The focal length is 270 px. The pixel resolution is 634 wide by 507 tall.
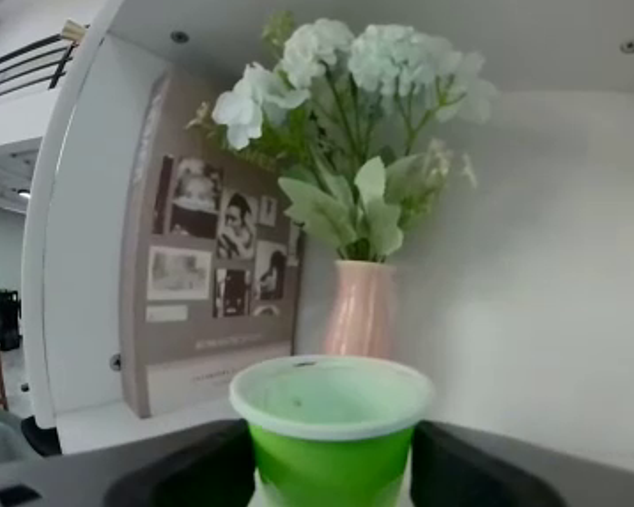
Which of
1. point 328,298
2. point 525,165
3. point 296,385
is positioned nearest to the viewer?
point 296,385

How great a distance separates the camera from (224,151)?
220mm

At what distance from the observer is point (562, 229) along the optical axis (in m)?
0.16

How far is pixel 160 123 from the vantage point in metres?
0.18

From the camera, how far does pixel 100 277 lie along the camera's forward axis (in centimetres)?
17.4

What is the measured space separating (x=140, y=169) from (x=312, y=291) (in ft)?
0.66

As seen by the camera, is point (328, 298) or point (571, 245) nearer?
point (571, 245)

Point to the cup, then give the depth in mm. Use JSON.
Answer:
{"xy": [330, 470], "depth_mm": 65}

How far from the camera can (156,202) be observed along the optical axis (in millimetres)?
179

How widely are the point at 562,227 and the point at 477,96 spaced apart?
0.392 ft

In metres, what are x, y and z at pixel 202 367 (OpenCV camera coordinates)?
(-0.097, 0.094, 0.204)

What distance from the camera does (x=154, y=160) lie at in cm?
17.6

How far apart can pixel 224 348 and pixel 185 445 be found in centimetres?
17.3

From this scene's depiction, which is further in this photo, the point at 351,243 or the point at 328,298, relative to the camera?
the point at 328,298

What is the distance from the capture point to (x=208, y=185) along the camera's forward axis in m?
0.21

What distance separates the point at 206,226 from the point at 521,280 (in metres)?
0.26

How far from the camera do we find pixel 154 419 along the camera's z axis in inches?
6.52

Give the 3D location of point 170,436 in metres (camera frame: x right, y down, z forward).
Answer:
(-0.044, 0.053, 0.063)
